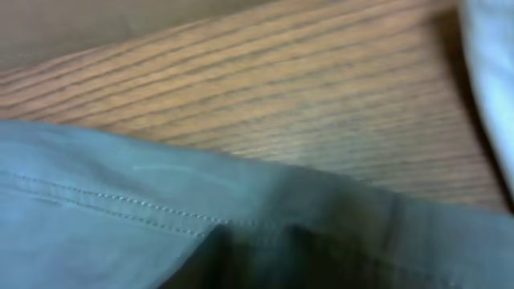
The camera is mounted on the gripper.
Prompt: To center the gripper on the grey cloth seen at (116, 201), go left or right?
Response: left

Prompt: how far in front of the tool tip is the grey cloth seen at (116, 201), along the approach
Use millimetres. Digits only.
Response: 15

